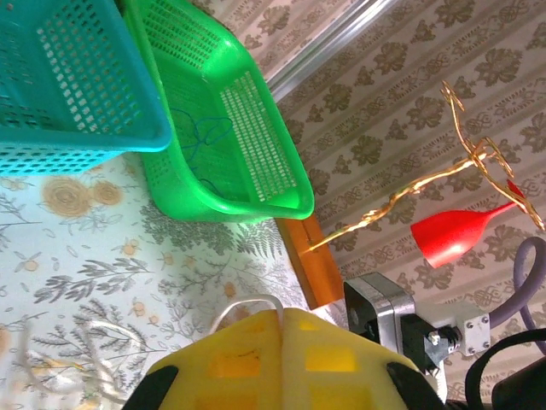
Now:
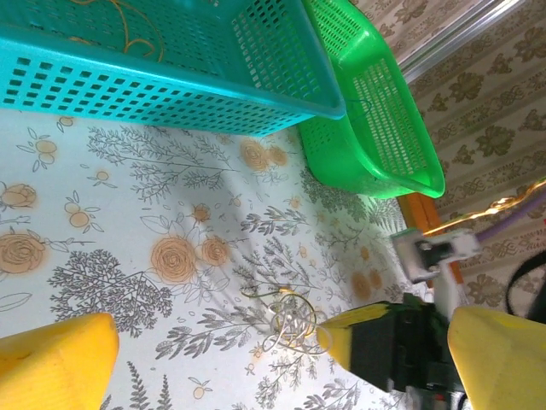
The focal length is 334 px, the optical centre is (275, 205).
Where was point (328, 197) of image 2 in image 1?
[181, 233]
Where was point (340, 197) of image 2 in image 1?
[199, 230]
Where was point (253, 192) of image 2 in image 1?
[62, 247]
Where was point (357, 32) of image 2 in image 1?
[217, 44]
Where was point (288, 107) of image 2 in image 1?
[66, 146]
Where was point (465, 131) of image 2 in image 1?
[341, 142]
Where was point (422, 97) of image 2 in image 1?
[300, 108]
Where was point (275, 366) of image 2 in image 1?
out of view
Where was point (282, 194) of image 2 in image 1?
[111, 241]
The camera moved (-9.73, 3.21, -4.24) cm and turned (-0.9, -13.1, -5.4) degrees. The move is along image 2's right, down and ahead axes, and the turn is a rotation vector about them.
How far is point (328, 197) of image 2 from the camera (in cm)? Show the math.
In image 1: (181, 233)
Lens distortion: small
With the camera's turn undone = (181, 233) rotated by (0.9, 13.1, 5.4) degrees = (258, 222)
Shift in x = 258 - 328 = -70 px
Pixels from centre = 258 - 275 = -17 px
Depth = (focal length * move right - pixels from centre * move ahead) / shift = (334 * (-9.73) - (-17) * (-4.24)) / (-70) = (-3249.82 - 72.08) / (-70) = -3321.9 / (-70) = 47.5 cm
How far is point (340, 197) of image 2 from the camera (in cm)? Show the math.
In image 1: (199, 230)
Lens distortion: small
With the camera's turn undone = (199, 230) rotated by (0.9, 13.1, 5.4) degrees = (275, 221)
Shift in x = 275 - 340 = -65 px
Pixels from centre = 275 - 275 = 0 px
Depth = (focal length * move right - pixels from centre * move ahead) / shift = (334 * (-9.73) - 0 * (-4.24)) / (-65) = (-3249.82 - 0) / (-65) = -3249.82 / (-65) = 50.0 cm
